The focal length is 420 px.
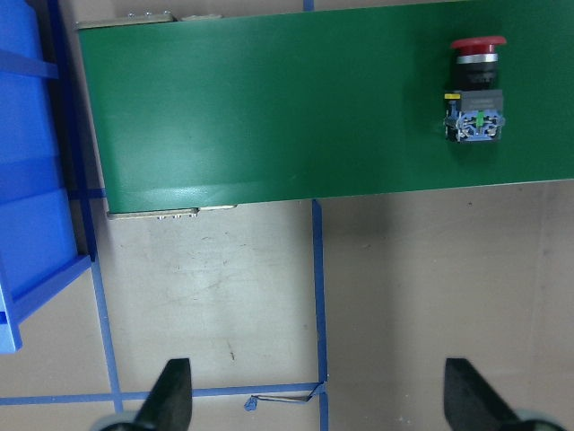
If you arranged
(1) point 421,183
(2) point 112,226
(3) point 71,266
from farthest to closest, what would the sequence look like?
(2) point 112,226 → (3) point 71,266 → (1) point 421,183

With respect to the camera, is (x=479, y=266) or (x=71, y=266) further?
(x=479, y=266)

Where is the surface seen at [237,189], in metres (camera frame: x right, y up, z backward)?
(-0.045, 0.024, -0.360)

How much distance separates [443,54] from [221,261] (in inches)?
11.40

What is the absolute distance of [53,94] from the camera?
40.6 centimetres

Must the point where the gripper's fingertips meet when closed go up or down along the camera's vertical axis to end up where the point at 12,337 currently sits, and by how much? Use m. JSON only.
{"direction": "down", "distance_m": 0.032}

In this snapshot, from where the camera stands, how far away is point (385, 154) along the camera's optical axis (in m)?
0.356

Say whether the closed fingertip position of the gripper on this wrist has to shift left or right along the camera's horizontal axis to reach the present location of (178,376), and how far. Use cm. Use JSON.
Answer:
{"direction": "left", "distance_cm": 4.7}

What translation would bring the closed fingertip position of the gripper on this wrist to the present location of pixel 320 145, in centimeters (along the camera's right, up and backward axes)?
(1.4, 11.8, -19.4)

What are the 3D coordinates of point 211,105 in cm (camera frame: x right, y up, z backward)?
(-6.5, 9.3, -34.7)

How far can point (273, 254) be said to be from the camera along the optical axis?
0.445 m

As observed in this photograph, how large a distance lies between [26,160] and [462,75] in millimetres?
371

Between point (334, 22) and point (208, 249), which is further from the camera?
point (208, 249)

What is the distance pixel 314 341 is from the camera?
46.8 centimetres

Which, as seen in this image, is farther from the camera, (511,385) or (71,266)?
(511,385)

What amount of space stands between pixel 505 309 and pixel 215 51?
40.2cm

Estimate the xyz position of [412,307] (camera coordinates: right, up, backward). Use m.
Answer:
(0.136, -0.100, -0.460)

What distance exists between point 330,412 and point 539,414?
0.817 ft

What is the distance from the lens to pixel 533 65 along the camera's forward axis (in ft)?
1.118

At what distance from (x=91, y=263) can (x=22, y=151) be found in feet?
0.454

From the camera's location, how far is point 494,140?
330mm

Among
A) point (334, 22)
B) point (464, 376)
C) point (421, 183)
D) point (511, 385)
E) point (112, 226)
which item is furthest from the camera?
point (511, 385)

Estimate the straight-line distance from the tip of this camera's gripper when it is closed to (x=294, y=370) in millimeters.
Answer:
337

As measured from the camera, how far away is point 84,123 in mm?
413

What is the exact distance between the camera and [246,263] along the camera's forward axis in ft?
1.467

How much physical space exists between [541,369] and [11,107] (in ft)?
1.970

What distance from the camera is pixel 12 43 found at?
1.130ft
